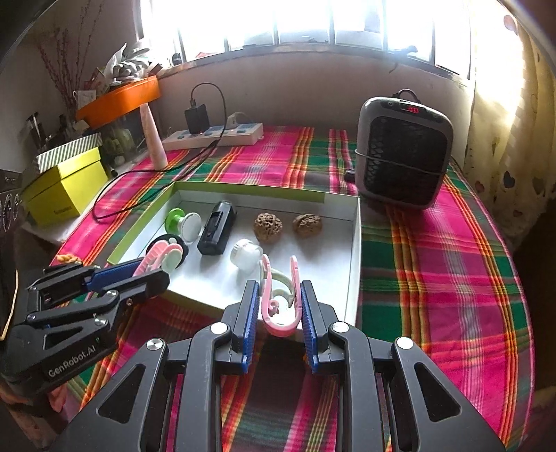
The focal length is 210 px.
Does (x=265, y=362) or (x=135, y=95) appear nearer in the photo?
(x=265, y=362)

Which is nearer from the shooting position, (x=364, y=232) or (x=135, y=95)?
(x=364, y=232)

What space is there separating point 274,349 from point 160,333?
4.08 inches

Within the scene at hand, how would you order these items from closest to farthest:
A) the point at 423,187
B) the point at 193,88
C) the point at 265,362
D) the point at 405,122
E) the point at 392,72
the point at 265,362, the point at 405,122, the point at 423,187, the point at 392,72, the point at 193,88

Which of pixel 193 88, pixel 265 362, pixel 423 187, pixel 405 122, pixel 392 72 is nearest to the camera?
pixel 265 362

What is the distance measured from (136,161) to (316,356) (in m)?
0.605

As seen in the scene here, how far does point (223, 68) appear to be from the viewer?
43.4 cm

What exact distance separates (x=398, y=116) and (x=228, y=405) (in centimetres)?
30.1

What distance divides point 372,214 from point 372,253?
0.062 metres

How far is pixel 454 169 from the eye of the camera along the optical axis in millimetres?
326

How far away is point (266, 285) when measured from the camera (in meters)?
0.110

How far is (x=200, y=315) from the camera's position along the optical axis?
169 millimetres

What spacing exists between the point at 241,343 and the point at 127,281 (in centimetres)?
9.3

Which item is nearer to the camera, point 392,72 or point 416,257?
point 416,257

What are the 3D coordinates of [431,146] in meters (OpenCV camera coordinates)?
(0.166, -0.093, 0.171)

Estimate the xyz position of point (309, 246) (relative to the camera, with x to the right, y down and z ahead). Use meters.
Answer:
(0.034, 0.013, 0.212)

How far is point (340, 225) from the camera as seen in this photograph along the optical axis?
22.8cm

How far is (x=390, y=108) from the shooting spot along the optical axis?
17.3 cm

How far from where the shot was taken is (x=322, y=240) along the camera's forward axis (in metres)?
0.216

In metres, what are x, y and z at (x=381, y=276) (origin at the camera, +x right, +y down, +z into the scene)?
(0.099, 0.041, 0.182)

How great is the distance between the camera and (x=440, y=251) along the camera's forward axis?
7.55 inches

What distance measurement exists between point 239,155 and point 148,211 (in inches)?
8.04

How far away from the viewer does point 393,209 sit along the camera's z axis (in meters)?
0.242
